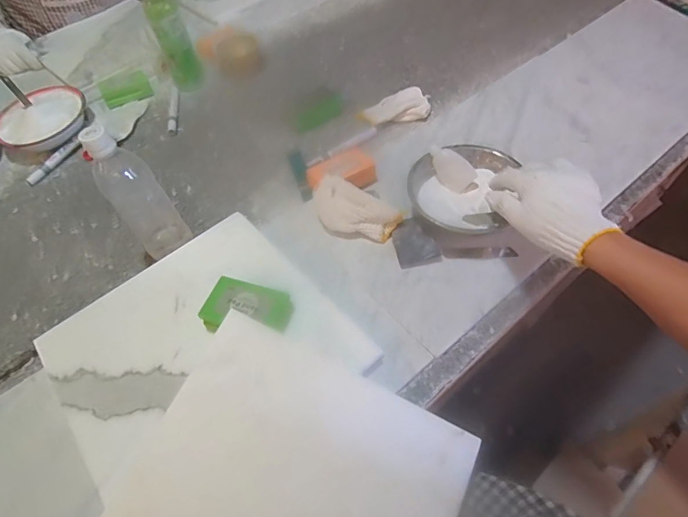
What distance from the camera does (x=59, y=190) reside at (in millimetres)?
707

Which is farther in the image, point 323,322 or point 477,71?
point 477,71

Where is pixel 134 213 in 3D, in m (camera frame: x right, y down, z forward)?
(-0.271, -0.059, 0.537)

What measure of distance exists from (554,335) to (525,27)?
76.5cm

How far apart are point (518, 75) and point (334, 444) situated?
2.335ft

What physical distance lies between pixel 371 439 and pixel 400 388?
0.214 feet

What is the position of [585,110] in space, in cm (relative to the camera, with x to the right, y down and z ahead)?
(41.0, -25.1, 70.9)

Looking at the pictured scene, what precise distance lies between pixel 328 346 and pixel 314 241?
6.76 inches

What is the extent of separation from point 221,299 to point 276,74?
0.560 meters

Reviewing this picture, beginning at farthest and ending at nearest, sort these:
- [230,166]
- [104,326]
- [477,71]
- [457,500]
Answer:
1. [477,71]
2. [230,166]
3. [104,326]
4. [457,500]

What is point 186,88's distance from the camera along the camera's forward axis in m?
0.843

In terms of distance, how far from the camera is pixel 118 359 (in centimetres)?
48.4

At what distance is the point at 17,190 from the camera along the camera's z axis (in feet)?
2.341

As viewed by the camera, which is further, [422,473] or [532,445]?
[532,445]

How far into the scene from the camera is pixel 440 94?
0.778 metres

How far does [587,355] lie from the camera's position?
3.550ft

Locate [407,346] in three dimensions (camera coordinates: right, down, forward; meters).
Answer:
(0.075, 0.105, 0.494)

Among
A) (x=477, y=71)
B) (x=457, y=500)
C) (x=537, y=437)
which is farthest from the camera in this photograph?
(x=537, y=437)

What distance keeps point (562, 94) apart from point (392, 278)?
48.7 centimetres

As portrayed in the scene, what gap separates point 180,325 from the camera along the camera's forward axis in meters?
0.506

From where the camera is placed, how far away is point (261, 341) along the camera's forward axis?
17.65 inches

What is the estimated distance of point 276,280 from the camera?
1.719 ft

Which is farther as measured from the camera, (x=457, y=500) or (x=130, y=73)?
(x=130, y=73)
